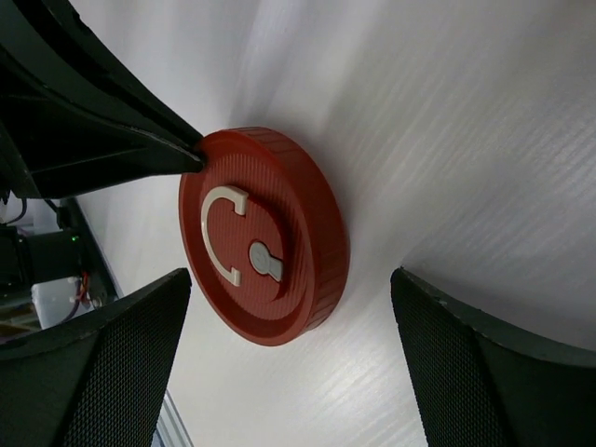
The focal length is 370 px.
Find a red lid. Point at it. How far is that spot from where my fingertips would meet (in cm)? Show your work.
Where the fingertips would meet: pixel (288, 276), depth: about 14.9 cm
Red lid: pixel (265, 237), depth: about 17.0 cm
Ahead = object depth - fingertip depth = 17.0 - 14.9 = 2.1 cm
Right of the fingertips: about -1.1 cm
Down from the fingertips: about -1.5 cm
Straight-line distance = sqrt(ahead^2 + right^2 + down^2) = sqrt(2.1^2 + (-1.1)^2 + (-1.5)^2) = 2.8 cm
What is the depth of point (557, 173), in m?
0.11
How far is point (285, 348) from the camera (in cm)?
21.3
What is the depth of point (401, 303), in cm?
14.0
